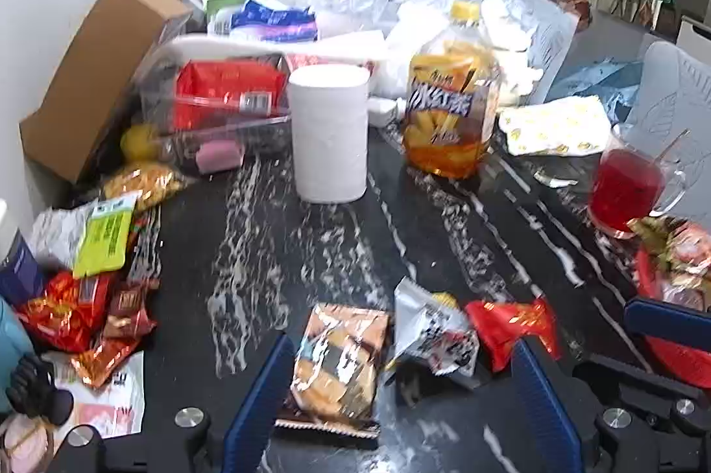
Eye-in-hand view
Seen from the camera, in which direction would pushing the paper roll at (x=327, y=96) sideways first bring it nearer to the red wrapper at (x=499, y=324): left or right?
Right.
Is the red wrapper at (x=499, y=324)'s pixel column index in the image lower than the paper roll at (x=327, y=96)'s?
No.
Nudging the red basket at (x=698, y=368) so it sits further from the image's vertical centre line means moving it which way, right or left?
Right.
